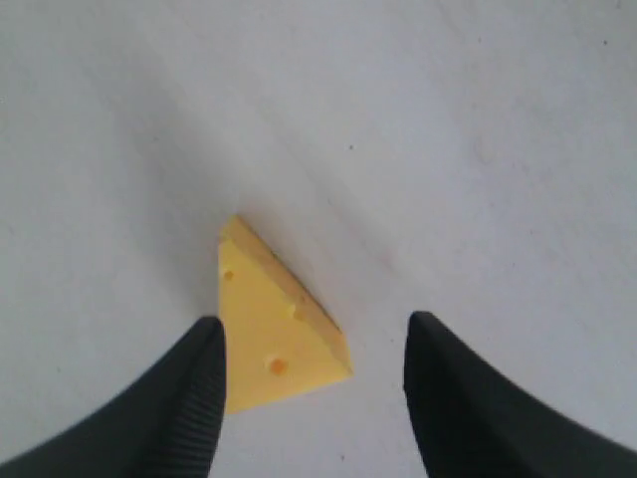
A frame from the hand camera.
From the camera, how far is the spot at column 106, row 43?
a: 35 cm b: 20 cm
b
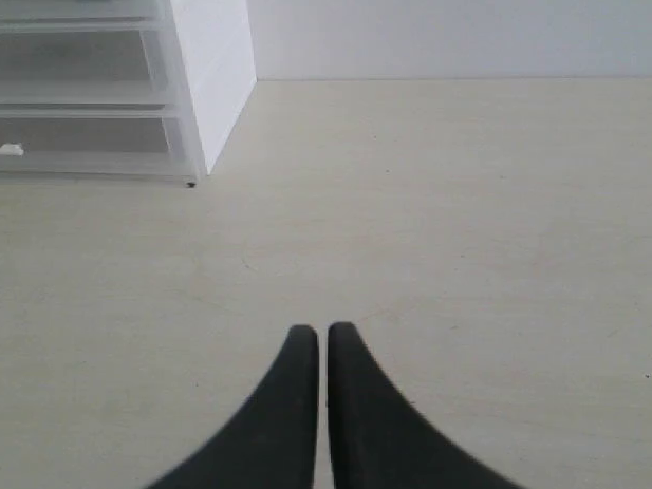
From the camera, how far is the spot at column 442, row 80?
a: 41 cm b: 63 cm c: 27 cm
b
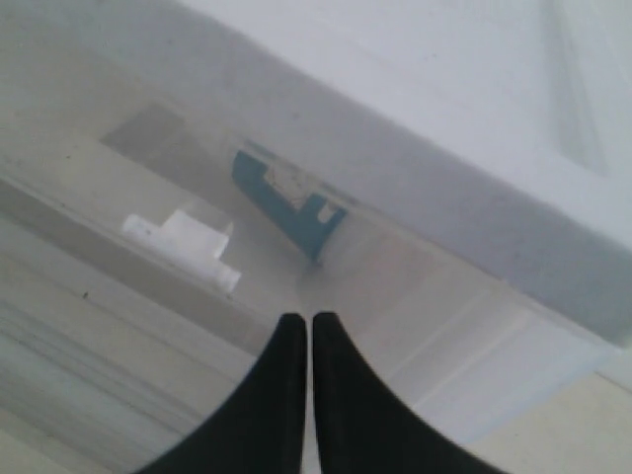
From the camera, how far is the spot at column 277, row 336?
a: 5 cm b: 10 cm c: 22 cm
b
